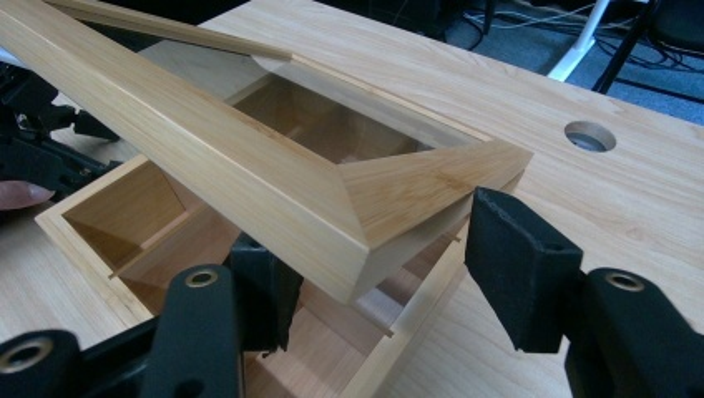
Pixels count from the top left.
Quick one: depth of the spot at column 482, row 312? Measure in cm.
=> 25.7 centimetres
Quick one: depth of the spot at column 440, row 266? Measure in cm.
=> 19.9 centimetres
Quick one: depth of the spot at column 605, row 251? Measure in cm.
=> 28.7 centimetres
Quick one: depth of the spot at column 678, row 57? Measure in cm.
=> 150.9 centimetres
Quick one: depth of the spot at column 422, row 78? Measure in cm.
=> 44.4 centimetres
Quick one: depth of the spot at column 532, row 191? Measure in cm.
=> 32.7 centimetres
